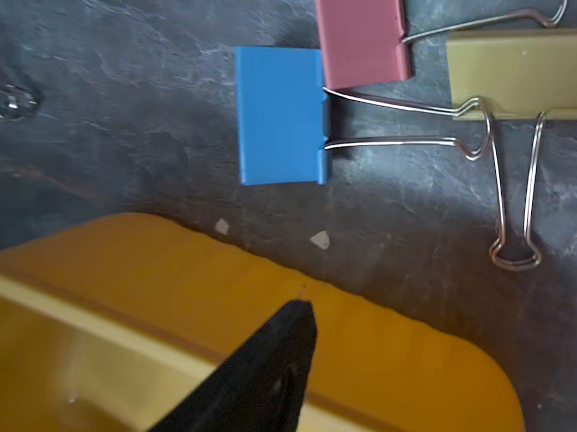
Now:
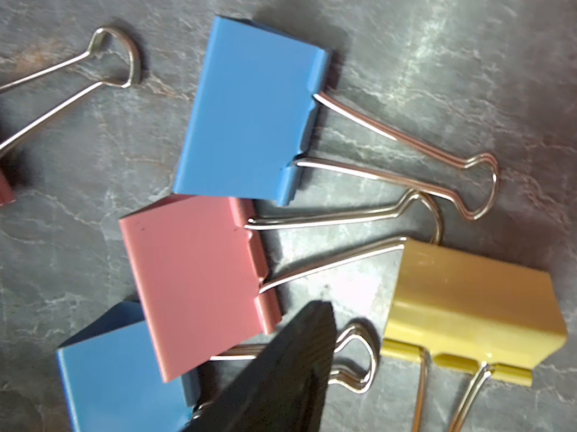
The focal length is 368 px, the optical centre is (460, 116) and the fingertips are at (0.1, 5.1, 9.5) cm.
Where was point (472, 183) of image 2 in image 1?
out of view
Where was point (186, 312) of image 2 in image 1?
[349, 45]
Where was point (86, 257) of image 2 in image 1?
[241, 12]
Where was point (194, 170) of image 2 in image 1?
out of view
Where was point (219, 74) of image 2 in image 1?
out of view
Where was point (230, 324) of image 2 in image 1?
[377, 64]
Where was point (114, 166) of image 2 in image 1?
out of view
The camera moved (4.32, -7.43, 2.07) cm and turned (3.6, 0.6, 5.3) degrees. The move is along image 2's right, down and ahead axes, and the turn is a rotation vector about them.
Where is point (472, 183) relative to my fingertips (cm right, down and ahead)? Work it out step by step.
Match in image 1: out of view, so can't triangulate
Depth ≈ 12.6 cm
Right of the camera ≈ 0.4 cm
Down from the camera ≈ 2.1 cm
Offset = (right, down, depth) - fingertips = (0.4, 2.1, 12.6) - (0.1, 5.1, 9.5) = (0.3, -3.0, 3.1) cm
Between the fingers? no
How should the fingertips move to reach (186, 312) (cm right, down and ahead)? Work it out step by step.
Match in image 1: (349, 45)
Lens distortion: small
Without the rotation = (349, 45) rotated by (-3.6, -0.6, -5.3) degrees = (341, 79)
Parallax in y = 79 - 312 = -233 px
Pixels from centre = 79 - 116 = -37 px
Depth = (focal length × move down - pixels from centre × move ahead) / parallax = (368 × (-7.43) - (-37) × 2.07) / (-233) = (-2734.24 - (-76.59)) / (-233) = -2657.65 / (-233) = 11.4 cm
Right of the camera ≈ -8.5 cm
Down from the camera ≈ 5.7 cm
Offset = (right, down, depth) - fingertips = (-8.5, 5.7, 11.4) - (0.1, 5.1, 9.5) = (-8.6, 0.6, 1.9) cm
Between the fingers? no
